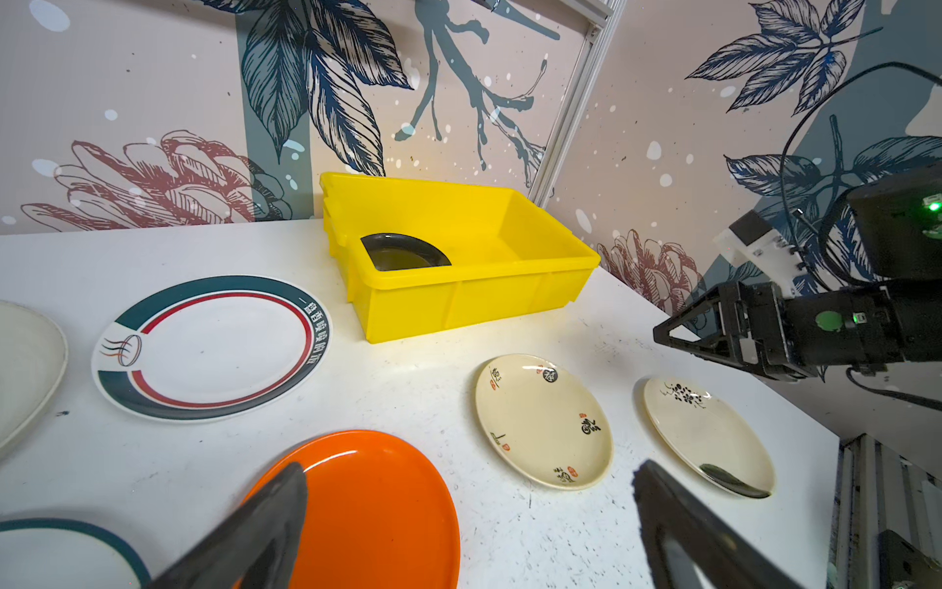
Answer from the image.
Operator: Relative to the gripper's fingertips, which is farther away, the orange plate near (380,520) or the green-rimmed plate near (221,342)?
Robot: green-rimmed plate
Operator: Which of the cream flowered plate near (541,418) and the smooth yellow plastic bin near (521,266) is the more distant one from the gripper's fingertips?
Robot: smooth yellow plastic bin
